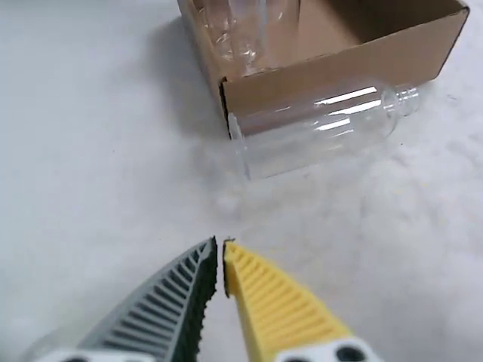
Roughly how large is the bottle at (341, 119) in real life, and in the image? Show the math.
Physical size ≈ 13.2 cm
Endpoints: (236, 148), (418, 98)
Size in pixels = sqrt((418 - 236)^2 + (148 - 98)^2) = 189 px
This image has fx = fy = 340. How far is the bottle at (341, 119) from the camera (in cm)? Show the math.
Depth = focal length * physical size / size in pixels = 340 * 13.2 / 189 = 23.7 cm
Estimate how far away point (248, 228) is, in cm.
19.7
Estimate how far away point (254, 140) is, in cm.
22.9
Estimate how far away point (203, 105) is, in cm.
24.9
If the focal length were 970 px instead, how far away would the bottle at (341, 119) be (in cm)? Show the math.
Depth = focal length * physical size / size in pixels = 970 * 13.2 / 189 = 67.7 cm
